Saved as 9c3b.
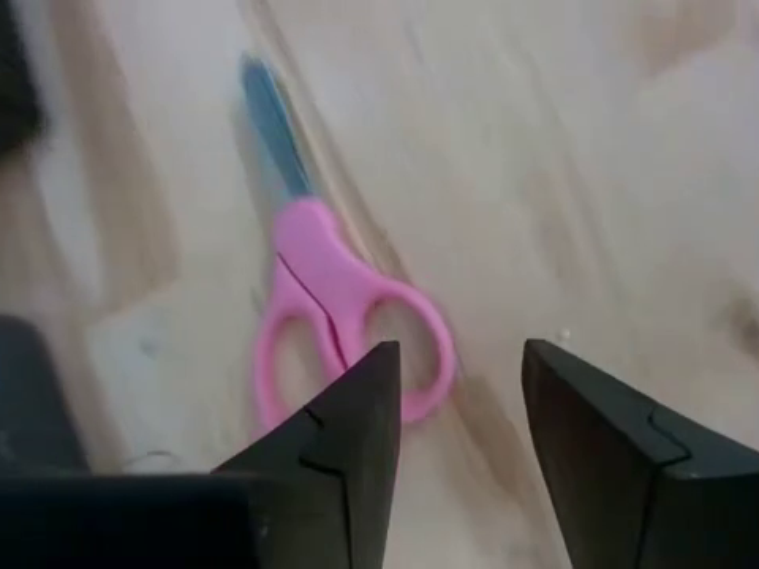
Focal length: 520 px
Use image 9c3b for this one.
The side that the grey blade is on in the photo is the left.
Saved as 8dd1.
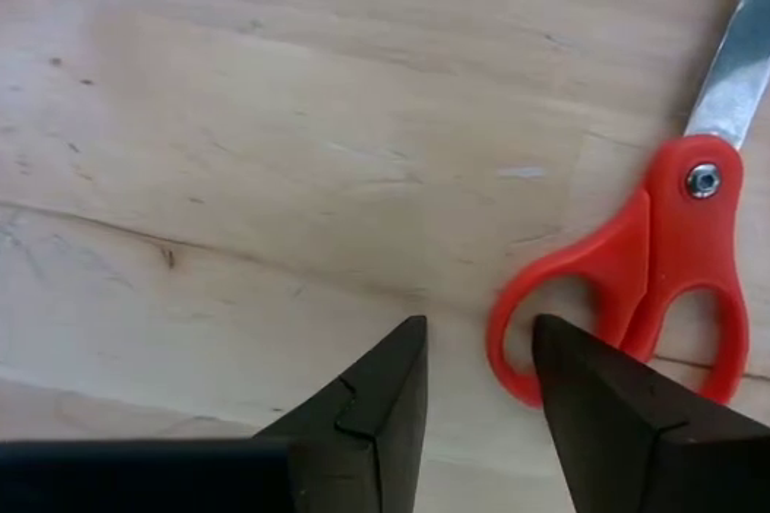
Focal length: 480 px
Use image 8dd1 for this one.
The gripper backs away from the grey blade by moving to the left.
